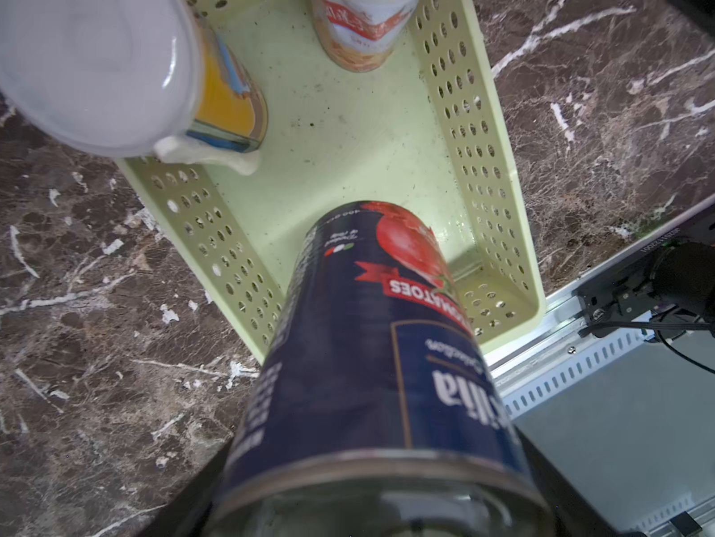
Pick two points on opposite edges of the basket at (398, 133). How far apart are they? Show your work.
Physical size: about 22.8 cm
Opposite edges: (131, 184), (516, 170)
Size in pixels = sqrt((516 - 131)^2 + (184 - 170)^2) = 385 px
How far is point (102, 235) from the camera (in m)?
0.248
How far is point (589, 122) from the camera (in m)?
0.278
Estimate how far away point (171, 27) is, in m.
0.101
